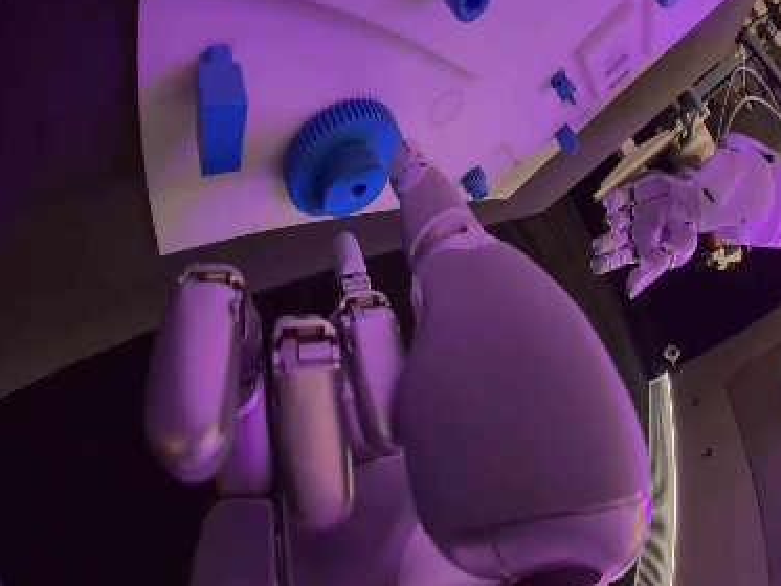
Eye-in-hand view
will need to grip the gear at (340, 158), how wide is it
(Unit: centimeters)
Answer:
The gear at (340, 158): about 5.6 cm.
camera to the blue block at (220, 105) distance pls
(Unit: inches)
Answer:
Maybe 2.1 in.
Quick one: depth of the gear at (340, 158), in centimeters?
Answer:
Maybe 11.7 cm.
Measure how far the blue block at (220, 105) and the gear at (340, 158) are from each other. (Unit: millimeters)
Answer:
65 mm
